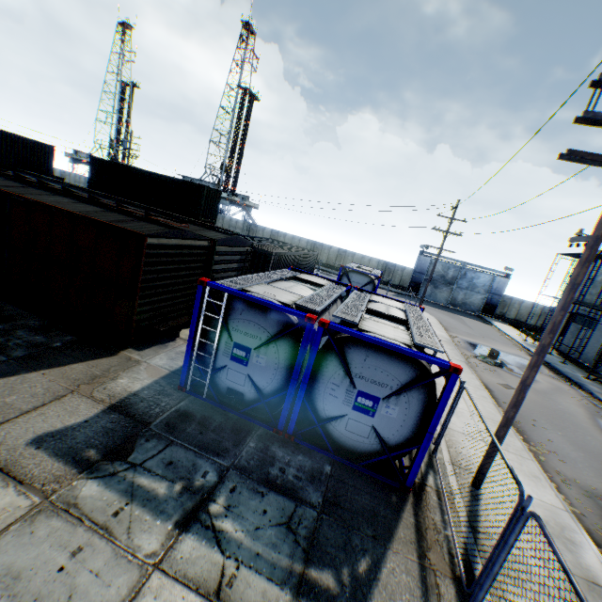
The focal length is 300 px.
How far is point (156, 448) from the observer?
19.4ft

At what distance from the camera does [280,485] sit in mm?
5820

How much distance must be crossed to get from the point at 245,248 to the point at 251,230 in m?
35.6

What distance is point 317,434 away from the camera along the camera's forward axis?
7203 millimetres

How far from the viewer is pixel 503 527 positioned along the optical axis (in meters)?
4.25

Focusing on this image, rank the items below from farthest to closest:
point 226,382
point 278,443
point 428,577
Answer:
point 226,382
point 278,443
point 428,577

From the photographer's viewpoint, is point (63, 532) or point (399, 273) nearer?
point (63, 532)

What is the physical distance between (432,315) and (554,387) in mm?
13535

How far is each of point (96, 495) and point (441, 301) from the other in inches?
1715

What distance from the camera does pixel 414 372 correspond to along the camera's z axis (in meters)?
6.27

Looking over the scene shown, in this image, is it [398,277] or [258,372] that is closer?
[258,372]

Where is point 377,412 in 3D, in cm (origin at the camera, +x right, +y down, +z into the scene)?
(164, 238, 643)

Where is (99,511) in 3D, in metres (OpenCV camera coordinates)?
(-3.03, 3.16, 4.53)

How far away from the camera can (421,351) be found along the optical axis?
284 inches

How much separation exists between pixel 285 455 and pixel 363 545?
7.16 feet

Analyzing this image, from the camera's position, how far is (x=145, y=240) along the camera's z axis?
8156mm

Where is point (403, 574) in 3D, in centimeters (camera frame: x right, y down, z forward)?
(163, 437, 482)

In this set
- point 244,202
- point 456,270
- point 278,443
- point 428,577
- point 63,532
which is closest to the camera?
point 63,532

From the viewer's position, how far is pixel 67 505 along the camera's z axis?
4.48m

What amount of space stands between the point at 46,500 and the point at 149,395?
2.93m

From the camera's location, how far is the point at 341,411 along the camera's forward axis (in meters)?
6.67

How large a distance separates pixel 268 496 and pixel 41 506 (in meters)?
3.43
